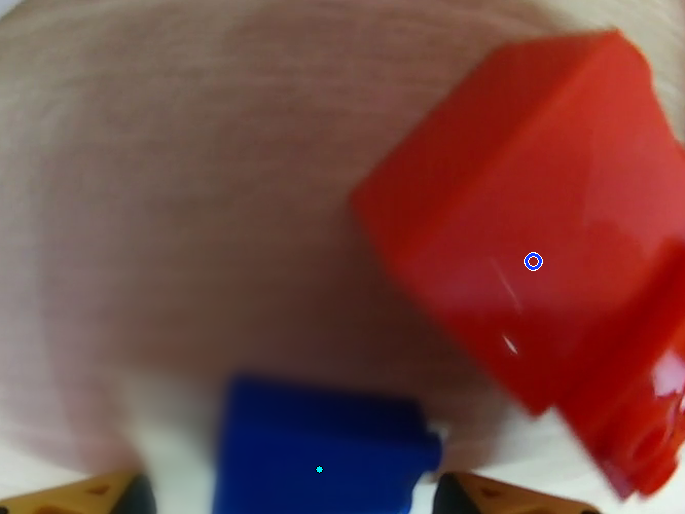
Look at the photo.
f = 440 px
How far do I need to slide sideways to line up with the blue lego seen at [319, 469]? 3 millimetres right
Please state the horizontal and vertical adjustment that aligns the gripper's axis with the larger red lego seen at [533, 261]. 22 millimetres right; 69 millimetres up
